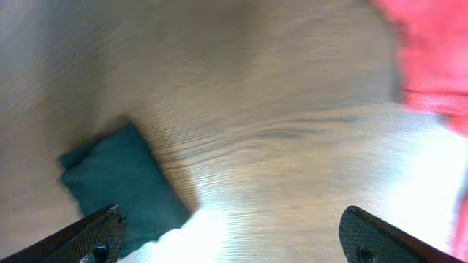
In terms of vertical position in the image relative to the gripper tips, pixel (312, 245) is further down.
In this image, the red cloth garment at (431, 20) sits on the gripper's right.
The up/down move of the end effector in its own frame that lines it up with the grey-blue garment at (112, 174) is 11 centimetres down.
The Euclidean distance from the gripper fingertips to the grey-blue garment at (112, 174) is 27 centimetres.
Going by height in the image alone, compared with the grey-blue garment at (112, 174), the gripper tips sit lower.
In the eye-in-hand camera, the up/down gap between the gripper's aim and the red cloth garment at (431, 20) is 7 centimetres up.
